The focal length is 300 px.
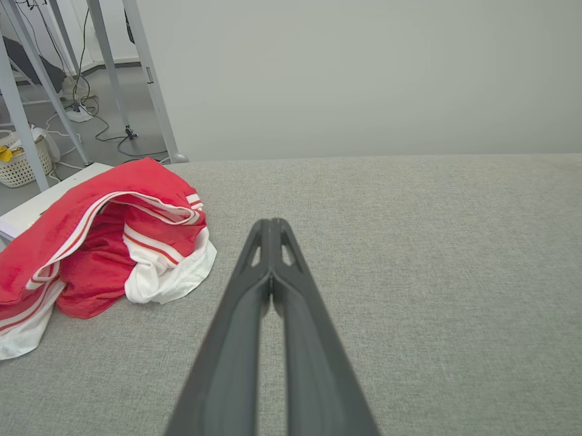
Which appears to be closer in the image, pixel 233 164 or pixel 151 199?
pixel 151 199

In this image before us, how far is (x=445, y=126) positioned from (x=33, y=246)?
706mm

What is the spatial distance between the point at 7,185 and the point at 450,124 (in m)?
1.428

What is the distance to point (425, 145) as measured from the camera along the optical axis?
65.9cm

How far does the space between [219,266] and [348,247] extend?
12.7 cm

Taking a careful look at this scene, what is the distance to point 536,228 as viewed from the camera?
0.329 meters

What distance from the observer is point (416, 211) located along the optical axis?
1.144 ft

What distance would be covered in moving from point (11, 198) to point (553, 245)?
143.1 cm

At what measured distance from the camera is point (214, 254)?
28.4 cm

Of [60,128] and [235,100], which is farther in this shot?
[60,128]

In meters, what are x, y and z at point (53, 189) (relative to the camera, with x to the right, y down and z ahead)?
(-0.620, -0.073, 0.704)

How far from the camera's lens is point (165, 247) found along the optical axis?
25.8cm

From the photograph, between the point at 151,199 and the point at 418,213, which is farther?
the point at 418,213

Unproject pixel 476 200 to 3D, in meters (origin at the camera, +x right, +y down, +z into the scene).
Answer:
(0.218, -0.022, 0.369)

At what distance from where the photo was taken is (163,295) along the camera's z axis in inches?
9.32

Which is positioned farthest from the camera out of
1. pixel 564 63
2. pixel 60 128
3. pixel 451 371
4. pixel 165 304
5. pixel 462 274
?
pixel 60 128

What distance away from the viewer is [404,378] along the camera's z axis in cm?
20.3

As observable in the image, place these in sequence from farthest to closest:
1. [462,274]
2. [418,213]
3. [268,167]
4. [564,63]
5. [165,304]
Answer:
1. [564,63]
2. [268,167]
3. [418,213]
4. [462,274]
5. [165,304]

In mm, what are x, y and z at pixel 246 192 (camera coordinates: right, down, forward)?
(-57, -33, 375)

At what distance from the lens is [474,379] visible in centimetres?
20.8

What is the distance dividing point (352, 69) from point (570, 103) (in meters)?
0.435

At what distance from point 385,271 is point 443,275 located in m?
0.050

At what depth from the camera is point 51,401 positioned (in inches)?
7.31
